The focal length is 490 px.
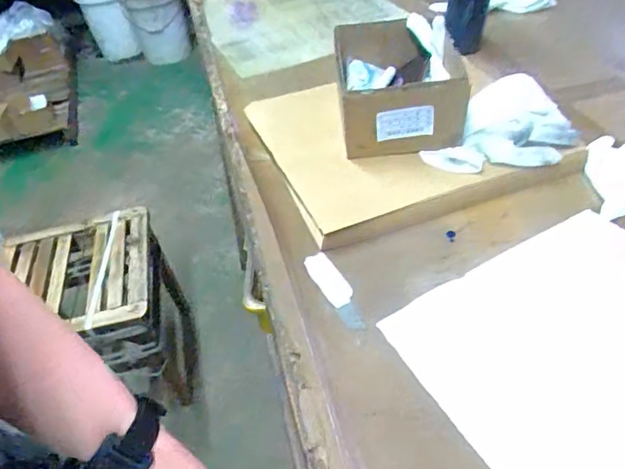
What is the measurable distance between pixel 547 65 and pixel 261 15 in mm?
530

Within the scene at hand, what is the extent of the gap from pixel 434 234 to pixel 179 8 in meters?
1.913

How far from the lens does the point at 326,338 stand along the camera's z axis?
476 millimetres

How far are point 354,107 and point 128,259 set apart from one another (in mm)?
825

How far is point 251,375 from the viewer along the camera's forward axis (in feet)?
4.614

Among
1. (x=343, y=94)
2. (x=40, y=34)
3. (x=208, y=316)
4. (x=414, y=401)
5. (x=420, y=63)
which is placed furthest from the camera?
(x=40, y=34)

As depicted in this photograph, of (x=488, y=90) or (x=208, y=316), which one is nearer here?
(x=488, y=90)

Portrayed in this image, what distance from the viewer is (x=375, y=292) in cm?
51.7

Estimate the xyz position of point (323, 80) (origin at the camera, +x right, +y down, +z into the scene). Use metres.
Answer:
(0.017, -0.239, 0.766)

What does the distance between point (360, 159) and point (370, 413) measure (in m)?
0.336

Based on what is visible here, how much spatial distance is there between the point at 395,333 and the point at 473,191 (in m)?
0.211

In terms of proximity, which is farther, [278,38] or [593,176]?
[278,38]

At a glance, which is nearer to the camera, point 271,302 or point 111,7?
point 271,302

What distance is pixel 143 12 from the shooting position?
7.353 ft

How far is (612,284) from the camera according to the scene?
1.660 feet

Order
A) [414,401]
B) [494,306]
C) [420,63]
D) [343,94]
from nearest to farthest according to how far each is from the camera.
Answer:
[414,401] < [494,306] < [343,94] < [420,63]

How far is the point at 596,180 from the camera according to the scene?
0.590 meters

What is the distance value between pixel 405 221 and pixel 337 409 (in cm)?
24.0

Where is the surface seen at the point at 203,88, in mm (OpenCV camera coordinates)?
(-453, -608, 2063)

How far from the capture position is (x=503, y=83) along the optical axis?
0.697m

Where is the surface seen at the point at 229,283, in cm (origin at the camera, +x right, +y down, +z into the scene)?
(-25.5, 15.0, 152.8)

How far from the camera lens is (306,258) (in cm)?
54.8

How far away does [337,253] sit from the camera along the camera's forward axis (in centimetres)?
56.2
